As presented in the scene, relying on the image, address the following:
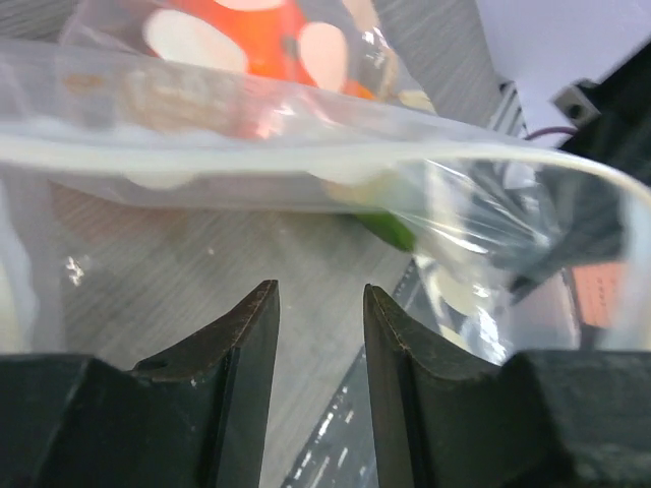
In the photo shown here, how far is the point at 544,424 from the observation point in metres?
0.03

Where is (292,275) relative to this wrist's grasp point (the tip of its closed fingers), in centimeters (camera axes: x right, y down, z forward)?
(-1.8, 0.0, 8.9)

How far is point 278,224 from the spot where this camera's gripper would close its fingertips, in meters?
0.09

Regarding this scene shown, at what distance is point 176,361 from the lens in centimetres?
7.5

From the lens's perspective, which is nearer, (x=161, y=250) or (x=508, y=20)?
(x=161, y=250)

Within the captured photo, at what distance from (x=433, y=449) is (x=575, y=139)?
140 mm

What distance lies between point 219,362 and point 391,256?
0.843ft

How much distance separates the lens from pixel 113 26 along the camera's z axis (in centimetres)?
16.3

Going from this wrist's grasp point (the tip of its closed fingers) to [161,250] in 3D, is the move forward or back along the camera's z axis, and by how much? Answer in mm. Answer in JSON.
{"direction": "forward", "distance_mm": 29}

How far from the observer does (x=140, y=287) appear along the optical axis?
171 millimetres

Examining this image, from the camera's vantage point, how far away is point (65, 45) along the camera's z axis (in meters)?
0.15

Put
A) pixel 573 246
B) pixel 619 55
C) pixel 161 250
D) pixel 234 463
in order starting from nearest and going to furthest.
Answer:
1. pixel 234 463
2. pixel 573 246
3. pixel 161 250
4. pixel 619 55

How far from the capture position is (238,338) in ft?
0.30

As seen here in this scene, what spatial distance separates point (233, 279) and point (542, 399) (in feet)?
0.61

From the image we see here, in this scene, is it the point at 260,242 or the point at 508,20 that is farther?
the point at 508,20

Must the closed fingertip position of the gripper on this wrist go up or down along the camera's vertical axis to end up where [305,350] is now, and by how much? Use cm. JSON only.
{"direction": "down", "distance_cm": 4.7}

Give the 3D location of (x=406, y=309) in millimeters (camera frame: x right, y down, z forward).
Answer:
(67, 53, 332)

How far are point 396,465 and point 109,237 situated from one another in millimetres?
140

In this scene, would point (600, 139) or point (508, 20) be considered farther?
point (508, 20)

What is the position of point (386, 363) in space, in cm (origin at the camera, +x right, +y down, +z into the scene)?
(1.4, 2.7, 9.2)

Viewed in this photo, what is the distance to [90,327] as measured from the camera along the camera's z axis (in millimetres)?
155

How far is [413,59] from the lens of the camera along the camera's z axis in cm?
37.1

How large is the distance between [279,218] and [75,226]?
10.6 centimetres

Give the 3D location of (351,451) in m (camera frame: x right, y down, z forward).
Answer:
(0.017, 0.139, 0.267)

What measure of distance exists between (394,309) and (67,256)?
124 mm

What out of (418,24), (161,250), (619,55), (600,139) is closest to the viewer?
(600,139)

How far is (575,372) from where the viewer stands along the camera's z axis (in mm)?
34
